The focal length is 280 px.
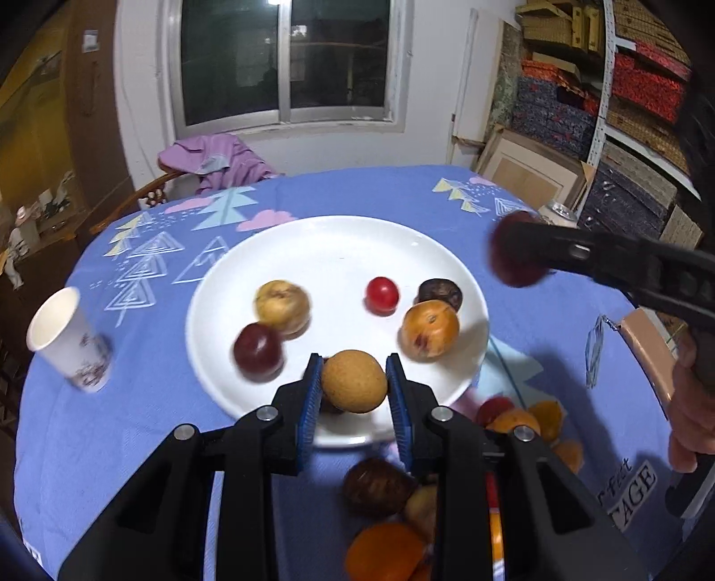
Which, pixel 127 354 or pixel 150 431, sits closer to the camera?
pixel 150 431

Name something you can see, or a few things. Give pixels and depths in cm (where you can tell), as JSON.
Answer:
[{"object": "paper cup", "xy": [67, 340]}, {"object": "plum", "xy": [514, 255], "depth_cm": 11.0}, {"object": "small tan round fruit", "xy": [354, 381], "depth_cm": 10.3}, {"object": "white oval plate", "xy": [340, 250], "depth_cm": 30.9}]

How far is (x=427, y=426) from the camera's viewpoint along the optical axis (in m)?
0.074

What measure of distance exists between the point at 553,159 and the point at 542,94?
0.439 meters

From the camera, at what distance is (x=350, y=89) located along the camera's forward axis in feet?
3.622

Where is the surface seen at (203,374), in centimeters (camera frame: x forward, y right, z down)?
(16.1, -10.2, 5.4)

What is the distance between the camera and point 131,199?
695 mm

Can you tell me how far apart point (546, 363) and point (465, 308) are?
0.105 m

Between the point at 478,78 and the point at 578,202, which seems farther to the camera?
the point at 478,78

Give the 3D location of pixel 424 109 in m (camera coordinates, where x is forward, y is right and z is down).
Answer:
(1.140, 0.361, -0.946)

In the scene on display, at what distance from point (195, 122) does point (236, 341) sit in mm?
1402

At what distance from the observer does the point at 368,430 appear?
0.487 feet

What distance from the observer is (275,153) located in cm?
113.1

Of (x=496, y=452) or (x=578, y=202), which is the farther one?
(x=578, y=202)

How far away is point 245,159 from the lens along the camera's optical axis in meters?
0.831

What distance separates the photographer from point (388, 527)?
10.4 cm

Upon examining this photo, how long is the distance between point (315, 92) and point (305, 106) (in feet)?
0.286

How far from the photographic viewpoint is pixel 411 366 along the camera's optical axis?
0.207 meters
